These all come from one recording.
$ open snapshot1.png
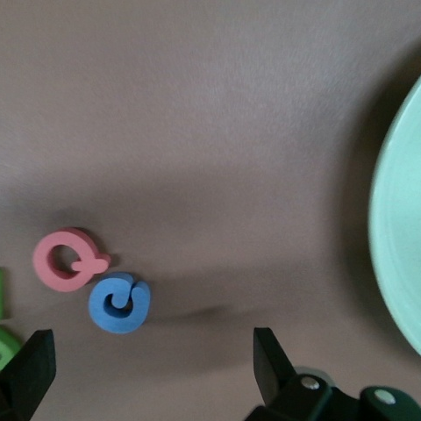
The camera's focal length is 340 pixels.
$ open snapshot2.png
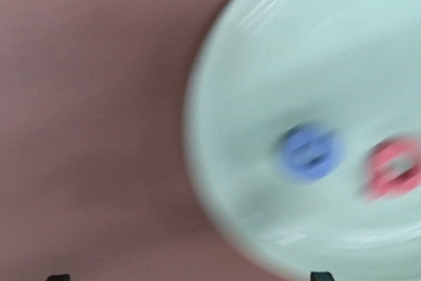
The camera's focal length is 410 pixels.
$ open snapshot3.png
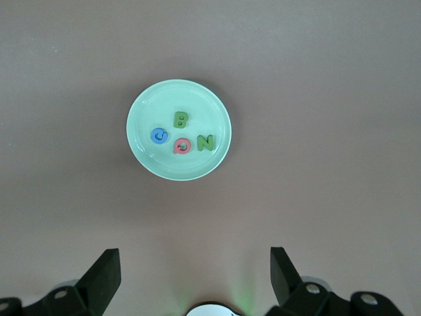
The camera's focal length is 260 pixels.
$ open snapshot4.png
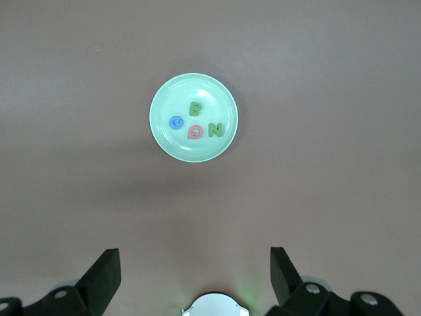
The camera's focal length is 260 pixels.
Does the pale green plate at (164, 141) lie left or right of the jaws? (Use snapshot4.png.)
Left
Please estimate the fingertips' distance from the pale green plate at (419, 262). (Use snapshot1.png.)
137 millimeters
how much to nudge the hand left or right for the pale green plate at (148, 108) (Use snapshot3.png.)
Left: 108 millimeters
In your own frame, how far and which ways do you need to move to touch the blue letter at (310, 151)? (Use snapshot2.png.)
Right: 61 millimeters / up: 42 millimeters / forward: 60 millimeters
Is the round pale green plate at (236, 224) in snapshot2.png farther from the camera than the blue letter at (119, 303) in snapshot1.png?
Yep
